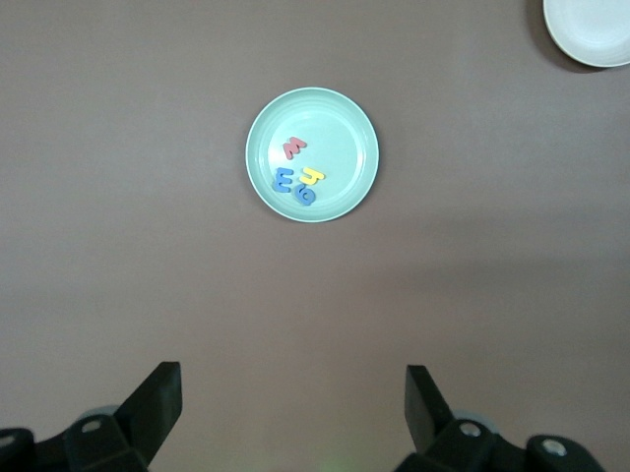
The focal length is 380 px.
Determine the physical width of the green plate at 340,108. Give it in millimetres. Return JSON.
Answer: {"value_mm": 200}
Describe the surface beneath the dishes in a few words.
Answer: plain greyish-brown surface
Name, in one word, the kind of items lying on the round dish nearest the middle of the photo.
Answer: letters
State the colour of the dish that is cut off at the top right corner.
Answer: white
